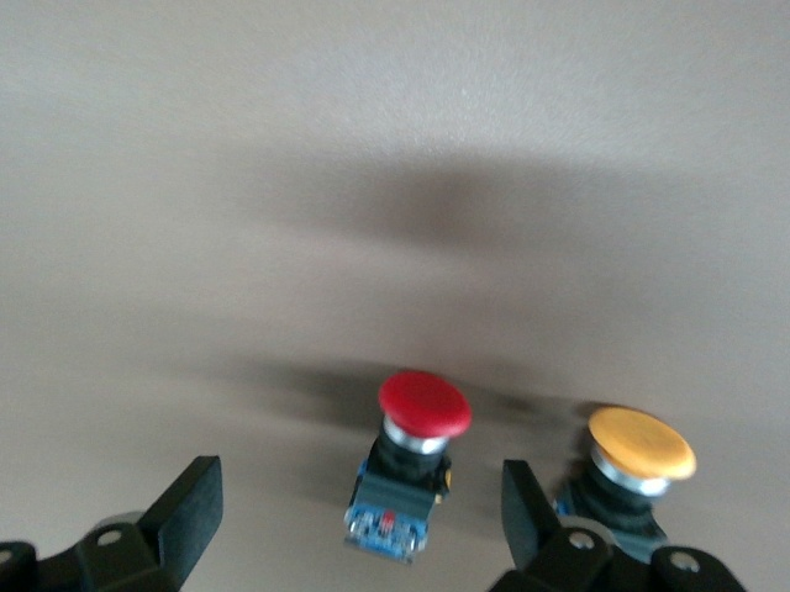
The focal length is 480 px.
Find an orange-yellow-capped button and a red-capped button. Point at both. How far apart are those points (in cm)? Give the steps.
Orange-yellow-capped button: pixel (637, 443), depth ≈ 18.4 cm
Red-capped button: pixel (421, 401), depth ≈ 19.0 cm
Difference across the image ≈ 8.5 cm
Depth difference = 19.0 - 18.4 = 0.6 cm
Straight-line distance = √(difference across the image² + depth difference²) = √(8.5² + 0.6²) = 8.5 cm
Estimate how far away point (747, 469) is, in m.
0.204
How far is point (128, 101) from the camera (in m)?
0.194
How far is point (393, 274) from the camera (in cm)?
20.0
